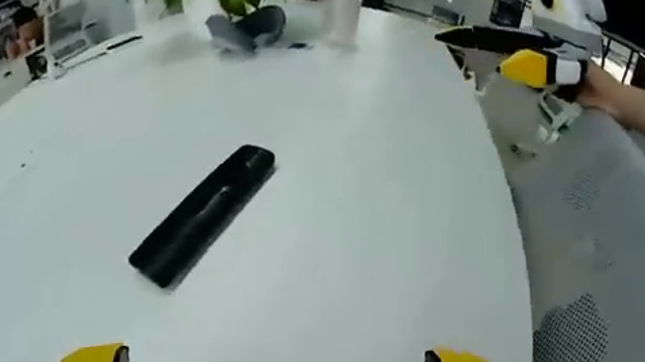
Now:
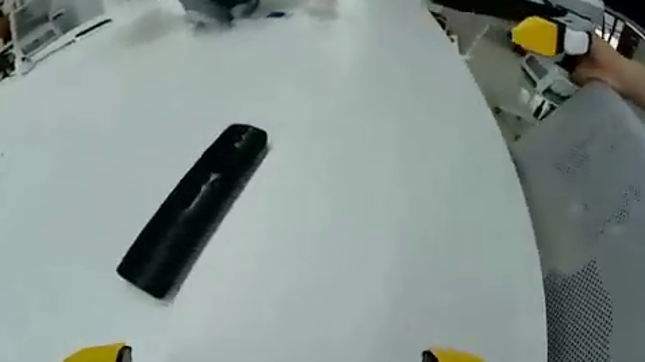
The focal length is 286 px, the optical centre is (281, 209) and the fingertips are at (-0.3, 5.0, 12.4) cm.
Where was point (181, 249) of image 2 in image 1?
[189, 247]
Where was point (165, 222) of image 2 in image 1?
[177, 224]
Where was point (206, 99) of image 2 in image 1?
[224, 120]
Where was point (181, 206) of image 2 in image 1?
[193, 212]
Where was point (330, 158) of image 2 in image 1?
[332, 180]
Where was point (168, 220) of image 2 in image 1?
[179, 223]
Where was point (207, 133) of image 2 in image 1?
[222, 151]
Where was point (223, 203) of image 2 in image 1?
[231, 211]
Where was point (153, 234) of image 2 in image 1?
[165, 233]
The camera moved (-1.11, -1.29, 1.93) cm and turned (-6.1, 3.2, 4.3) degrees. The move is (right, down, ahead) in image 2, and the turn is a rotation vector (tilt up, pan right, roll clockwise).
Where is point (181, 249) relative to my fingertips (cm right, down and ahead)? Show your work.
Match in image 1: (189, 247)
Lens distortion: small
Without the rotation = (189, 247) rotated by (6.1, -3.2, -4.3) degrees = (174, 224)
Shift in y = 224 - 249 = -25 px
Pixels from centre = 224 - 209 = 15 px
Depth = (focal length · move down - pixels from centre · move ahead) / shift = (286 · (-1.29) - 15 · 1.93) / (-25) = (-368.94 - 28.95) / (-25) = -397.89 / (-25) = 15.9 cm
Right of the camera ≈ -5.8 cm
Down from the camera ≈ 2.3 cm
From the fingertips = (right, down, depth) - fingertips = (-5.8, 2.3, 15.9) - (-0.3, 5.0, 12.4) = (-5.5, -2.7, 3.5) cm
Between the fingers? no
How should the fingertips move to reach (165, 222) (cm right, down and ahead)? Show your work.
Match in image 1: (177, 224)
Lens distortion: small
Without the rotation = (177, 224) rotated by (6.1, -3.2, -4.3) degrees = (159, 202)
Shift in y = 202 - 222 = -20 px
Pixels from centre = 202 - 209 = -7 px
Depth = (focal length · move down - pixels from centre · move ahead) / shift = (286 · (-1.29) - (-7) · 1.93) / (-20) = (-368.94 - (-13.51)) / (-20) = -355.43 / (-20) = 17.8 cm
Right of the camera ≈ -7.7 cm
Down from the camera ≈ 0.8 cm
From the fingertips = (right, down, depth) - fingertips = (-7.7, 0.8, 17.8) - (-0.3, 5.0, 12.4) = (-7.4, -4.2, 5.4) cm
Between the fingers? no
